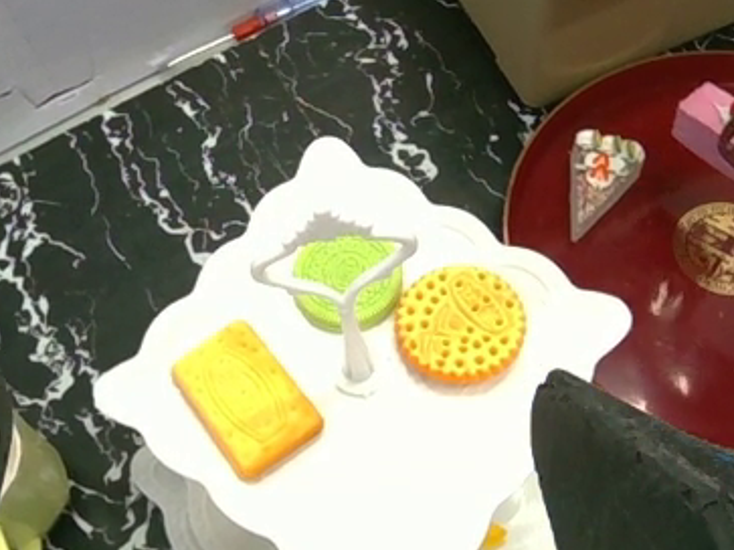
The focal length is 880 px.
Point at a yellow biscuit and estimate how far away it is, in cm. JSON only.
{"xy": [245, 399], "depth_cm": 32.3}
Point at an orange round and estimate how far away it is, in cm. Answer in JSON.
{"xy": [457, 324], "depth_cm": 32.2}
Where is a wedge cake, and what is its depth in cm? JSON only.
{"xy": [601, 168], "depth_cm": 59.4}
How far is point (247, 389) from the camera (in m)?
0.33
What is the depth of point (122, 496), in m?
0.58
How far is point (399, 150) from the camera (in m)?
0.67
